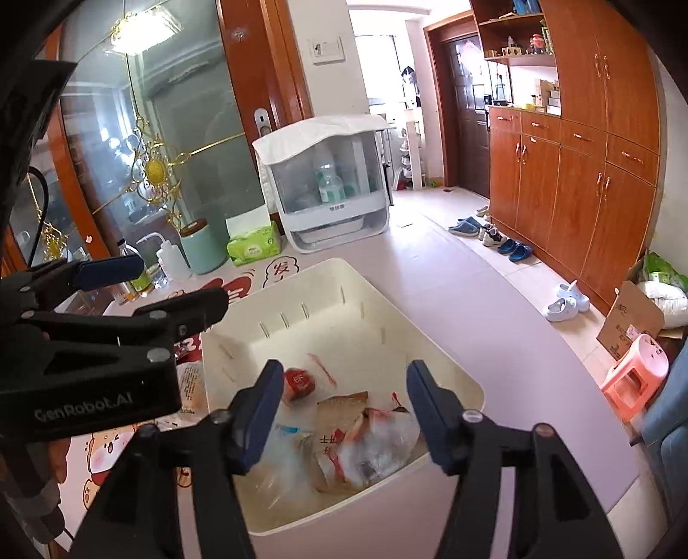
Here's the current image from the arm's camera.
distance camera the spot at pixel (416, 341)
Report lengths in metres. 0.278
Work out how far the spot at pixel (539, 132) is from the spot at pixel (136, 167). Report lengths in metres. 2.014
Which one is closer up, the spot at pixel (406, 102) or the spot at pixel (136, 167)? spot at pixel (136, 167)
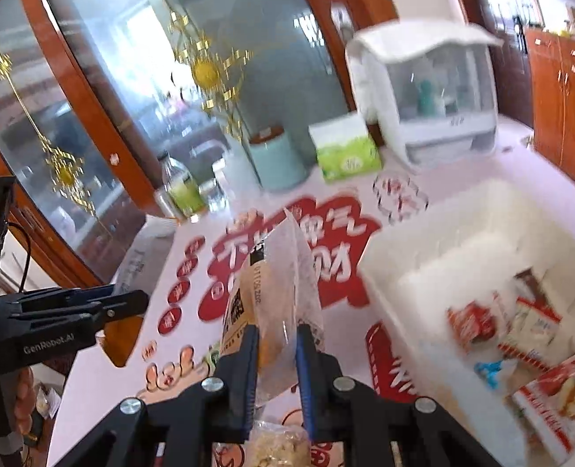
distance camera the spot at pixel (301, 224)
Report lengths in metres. 0.496
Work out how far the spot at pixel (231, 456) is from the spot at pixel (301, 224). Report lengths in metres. 0.391
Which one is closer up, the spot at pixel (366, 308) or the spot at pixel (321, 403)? spot at pixel (321, 403)
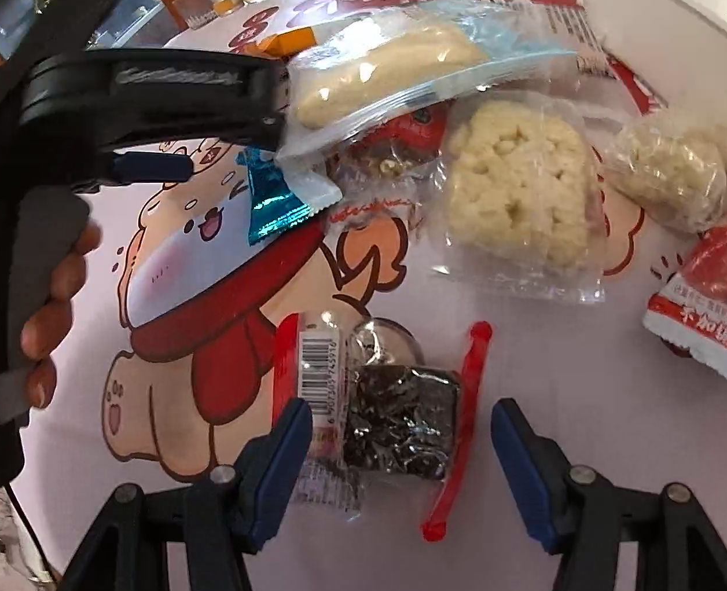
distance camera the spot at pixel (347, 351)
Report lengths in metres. 0.141
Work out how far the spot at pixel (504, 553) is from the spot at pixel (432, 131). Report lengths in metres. 0.172
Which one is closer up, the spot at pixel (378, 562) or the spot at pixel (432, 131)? spot at pixel (378, 562)
